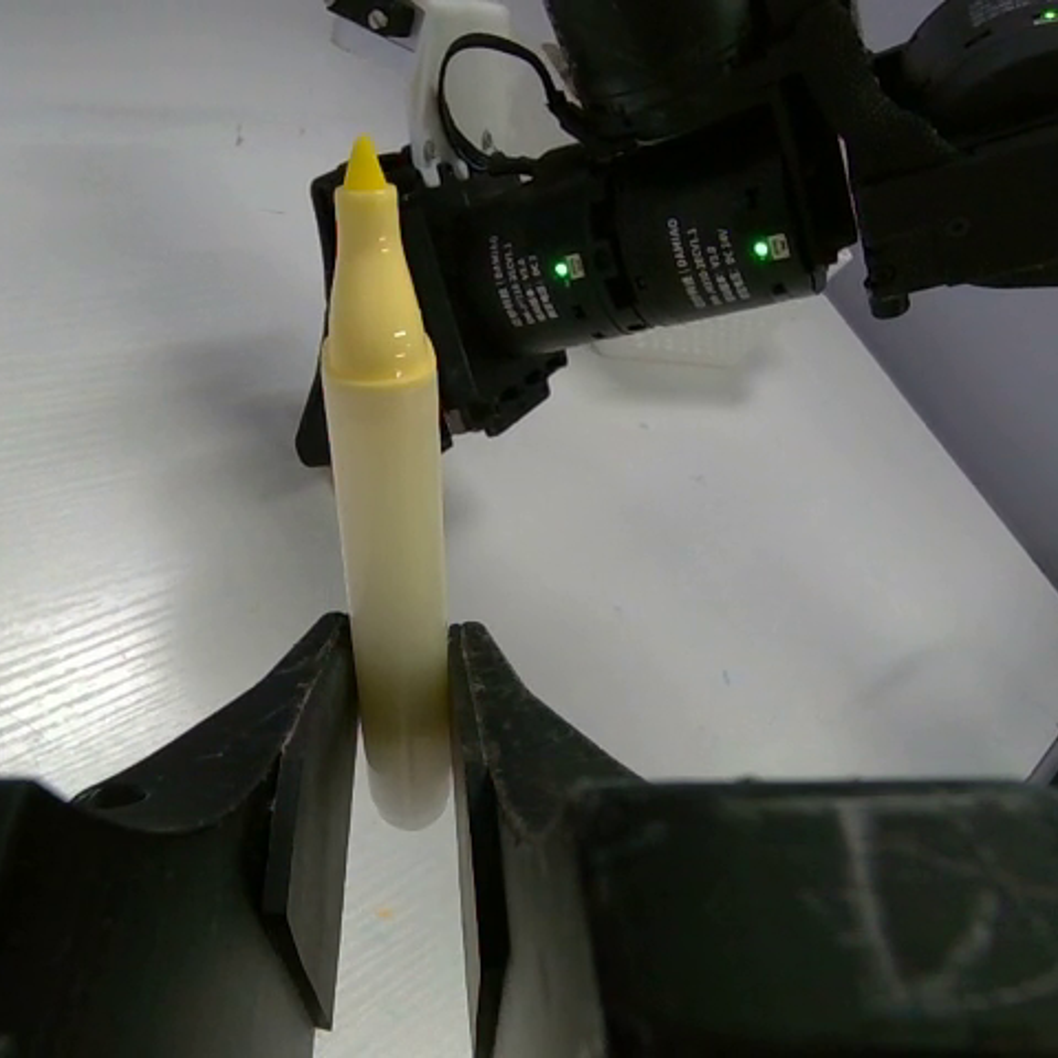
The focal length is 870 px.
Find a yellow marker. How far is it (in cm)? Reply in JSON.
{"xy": [380, 362], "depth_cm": 10.4}
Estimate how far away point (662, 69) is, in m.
0.21
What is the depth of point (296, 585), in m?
0.33
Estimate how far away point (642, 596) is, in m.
0.42
